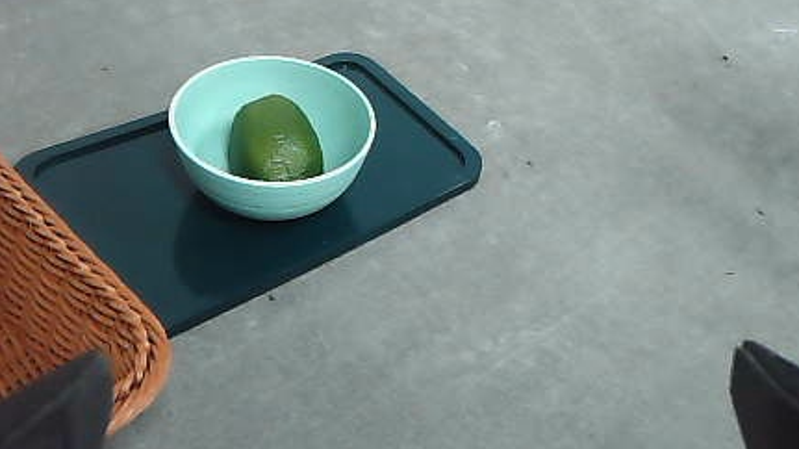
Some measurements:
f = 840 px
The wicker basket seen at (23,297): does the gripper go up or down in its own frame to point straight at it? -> down
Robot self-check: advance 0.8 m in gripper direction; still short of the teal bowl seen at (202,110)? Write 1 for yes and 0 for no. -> 0
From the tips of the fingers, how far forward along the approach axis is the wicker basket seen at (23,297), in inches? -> 10
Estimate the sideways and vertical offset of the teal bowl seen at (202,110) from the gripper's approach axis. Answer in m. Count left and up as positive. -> (+0.14, -0.08)
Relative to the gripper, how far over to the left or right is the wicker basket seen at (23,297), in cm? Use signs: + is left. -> +20
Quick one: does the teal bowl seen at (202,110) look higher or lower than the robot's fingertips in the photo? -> higher
